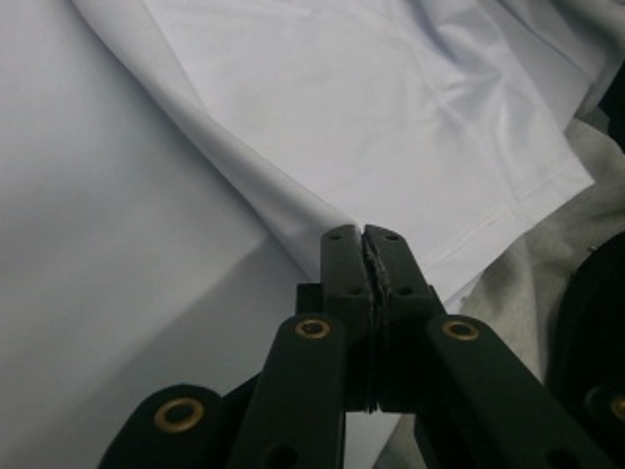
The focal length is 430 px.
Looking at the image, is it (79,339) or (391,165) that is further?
(391,165)

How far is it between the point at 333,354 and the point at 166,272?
64 millimetres

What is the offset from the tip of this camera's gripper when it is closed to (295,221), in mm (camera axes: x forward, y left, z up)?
(2, 17, 11)

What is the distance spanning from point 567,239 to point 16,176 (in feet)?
1.189

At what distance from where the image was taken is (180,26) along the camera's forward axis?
0.151 m

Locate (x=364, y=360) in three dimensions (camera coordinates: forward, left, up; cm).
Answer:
(8.1, -1.0, -2.4)

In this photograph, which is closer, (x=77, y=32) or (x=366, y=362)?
(x=366, y=362)

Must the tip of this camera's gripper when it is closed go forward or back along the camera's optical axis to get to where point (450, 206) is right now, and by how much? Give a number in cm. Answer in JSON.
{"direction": "forward", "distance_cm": 5.2}

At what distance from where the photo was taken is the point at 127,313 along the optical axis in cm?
10.6

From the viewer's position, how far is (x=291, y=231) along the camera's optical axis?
0.116 meters

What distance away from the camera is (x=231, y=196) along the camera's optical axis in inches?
4.80

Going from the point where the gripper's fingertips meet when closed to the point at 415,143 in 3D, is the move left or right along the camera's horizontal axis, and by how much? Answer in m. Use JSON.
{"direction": "right", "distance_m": 0.030}

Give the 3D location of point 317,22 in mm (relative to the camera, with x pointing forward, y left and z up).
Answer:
(180, -2, 90)

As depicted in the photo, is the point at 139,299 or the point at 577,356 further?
the point at 577,356

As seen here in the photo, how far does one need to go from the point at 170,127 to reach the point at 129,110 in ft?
0.041

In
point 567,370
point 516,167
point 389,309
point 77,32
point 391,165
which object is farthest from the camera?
point 567,370

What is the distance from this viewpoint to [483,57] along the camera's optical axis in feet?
0.680

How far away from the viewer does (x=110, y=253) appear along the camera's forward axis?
0.110 metres

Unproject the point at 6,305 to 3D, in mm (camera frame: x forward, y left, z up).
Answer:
(97, 69, -16)

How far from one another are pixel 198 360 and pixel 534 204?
0.152 m

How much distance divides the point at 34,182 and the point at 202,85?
6.0 cm

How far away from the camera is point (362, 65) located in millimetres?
179

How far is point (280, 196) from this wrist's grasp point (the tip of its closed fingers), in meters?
0.027

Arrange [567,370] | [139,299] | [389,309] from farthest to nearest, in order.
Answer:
[567,370] > [139,299] > [389,309]

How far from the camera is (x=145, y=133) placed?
127mm

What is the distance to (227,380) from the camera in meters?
0.108

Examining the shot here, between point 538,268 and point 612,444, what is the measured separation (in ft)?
0.947
